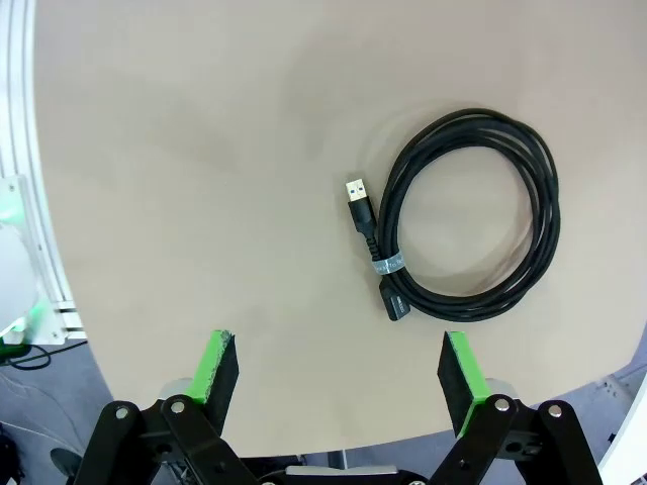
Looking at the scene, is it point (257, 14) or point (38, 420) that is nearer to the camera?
point (257, 14)

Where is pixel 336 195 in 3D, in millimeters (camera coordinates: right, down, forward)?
(7, -38, 244)

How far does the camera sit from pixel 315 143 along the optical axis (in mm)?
231

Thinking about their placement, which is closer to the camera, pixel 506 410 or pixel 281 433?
pixel 506 410

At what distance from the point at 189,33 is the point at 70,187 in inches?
5.56

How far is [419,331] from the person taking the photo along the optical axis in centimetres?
28.5

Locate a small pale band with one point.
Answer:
(387, 264)

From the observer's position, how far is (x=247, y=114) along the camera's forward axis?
22.2 cm

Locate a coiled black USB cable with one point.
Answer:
(470, 218)

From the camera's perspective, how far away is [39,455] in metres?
1.604

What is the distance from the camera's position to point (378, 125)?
23.0 centimetres

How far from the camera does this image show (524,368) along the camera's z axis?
31.2 cm

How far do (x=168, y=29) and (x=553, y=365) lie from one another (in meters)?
0.450

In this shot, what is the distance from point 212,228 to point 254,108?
8.6 centimetres

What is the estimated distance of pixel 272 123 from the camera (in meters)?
0.225

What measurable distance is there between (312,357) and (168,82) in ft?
0.756

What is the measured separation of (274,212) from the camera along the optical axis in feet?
0.801

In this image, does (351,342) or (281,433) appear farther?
(281,433)

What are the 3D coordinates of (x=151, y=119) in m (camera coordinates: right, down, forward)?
(-0.117, -0.089, 0.216)
